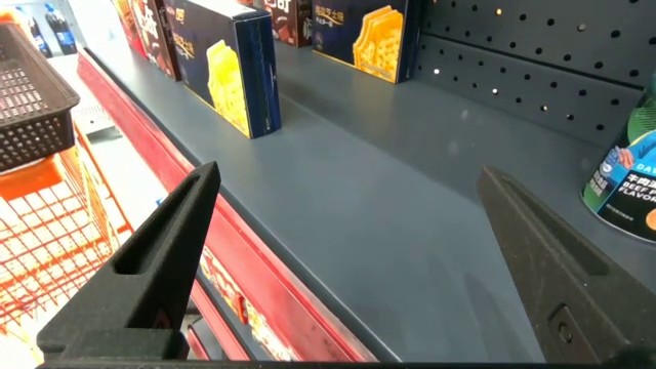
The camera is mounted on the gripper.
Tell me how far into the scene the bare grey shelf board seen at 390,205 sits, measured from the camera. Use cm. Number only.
25.4

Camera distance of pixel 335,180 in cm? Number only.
27.5

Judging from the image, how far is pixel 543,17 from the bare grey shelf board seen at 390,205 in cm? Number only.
26.0

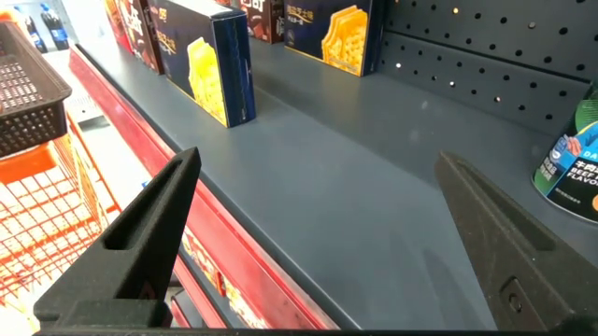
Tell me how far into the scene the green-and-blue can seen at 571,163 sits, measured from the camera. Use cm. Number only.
23.2

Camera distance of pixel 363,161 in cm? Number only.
27.9

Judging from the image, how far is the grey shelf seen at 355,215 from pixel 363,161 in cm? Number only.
6.5

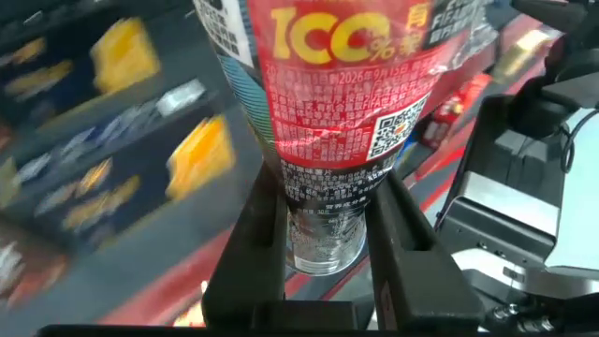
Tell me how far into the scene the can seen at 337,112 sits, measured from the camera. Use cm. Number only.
5.7

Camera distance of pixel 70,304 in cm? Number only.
25.8

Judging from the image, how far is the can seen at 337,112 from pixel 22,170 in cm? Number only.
25.1

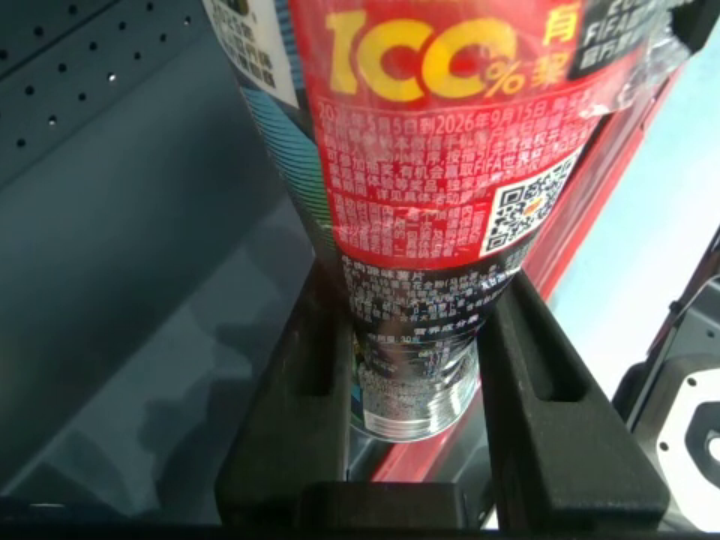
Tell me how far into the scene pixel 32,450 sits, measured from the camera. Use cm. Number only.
23.2

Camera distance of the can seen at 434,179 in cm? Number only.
5.6

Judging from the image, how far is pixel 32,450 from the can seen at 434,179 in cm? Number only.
25.8

